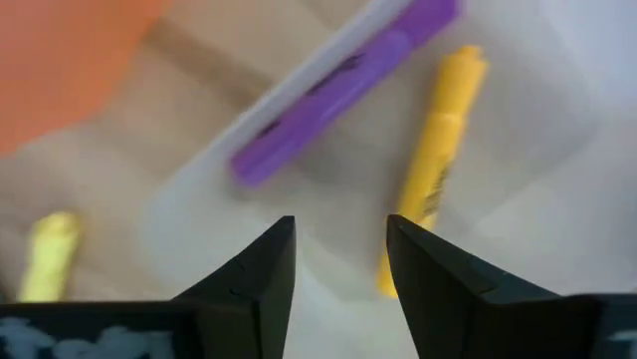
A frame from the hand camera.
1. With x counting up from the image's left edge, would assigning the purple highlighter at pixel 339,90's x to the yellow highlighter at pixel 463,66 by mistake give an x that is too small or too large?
too small
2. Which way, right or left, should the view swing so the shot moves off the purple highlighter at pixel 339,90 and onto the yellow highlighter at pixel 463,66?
right
